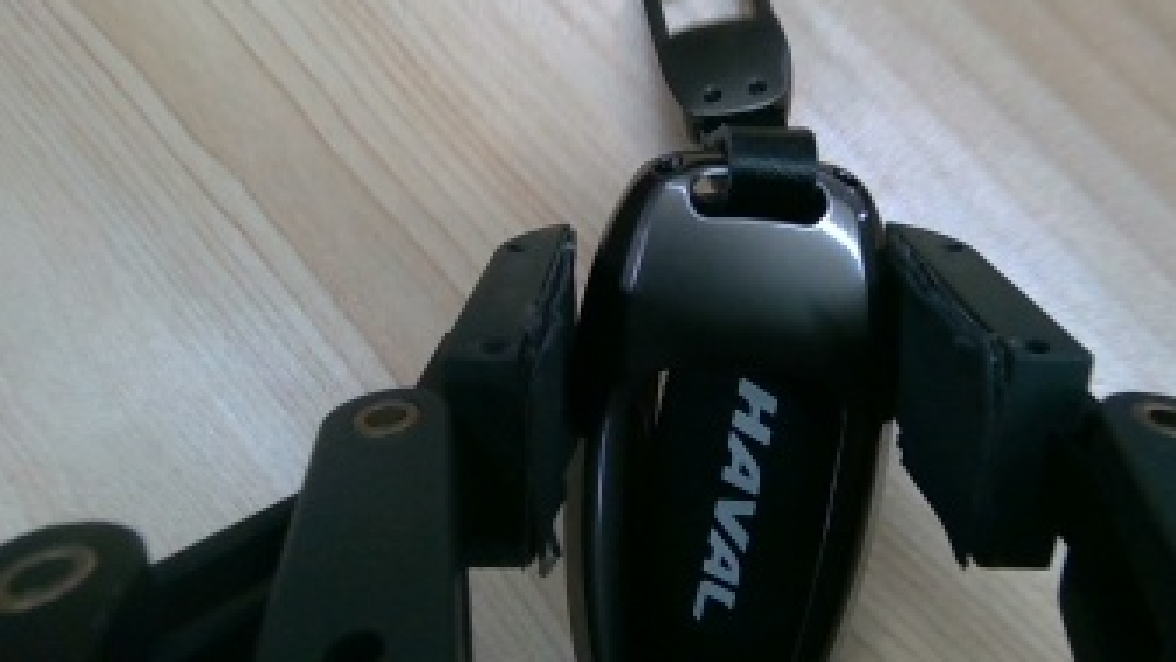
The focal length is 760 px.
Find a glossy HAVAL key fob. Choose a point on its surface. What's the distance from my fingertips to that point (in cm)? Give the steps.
Where the fingertips would meet: at (724, 285), depth: about 11.2 cm
Glossy HAVAL key fob: at (729, 380), depth: about 8.0 cm
Forward = object depth - fingertip depth = 8.0 - 11.2 = -3.2 cm
Right of the fingertips: about -0.2 cm
Down from the fingertips: about 0.8 cm
Total distance = sqrt(forward^2 + right^2 + down^2) = sqrt((-3.2)^2 + (-0.2)^2 + 0.8^2) = 3.3 cm
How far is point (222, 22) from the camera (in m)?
0.147
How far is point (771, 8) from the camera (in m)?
0.136
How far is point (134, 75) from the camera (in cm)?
14.6
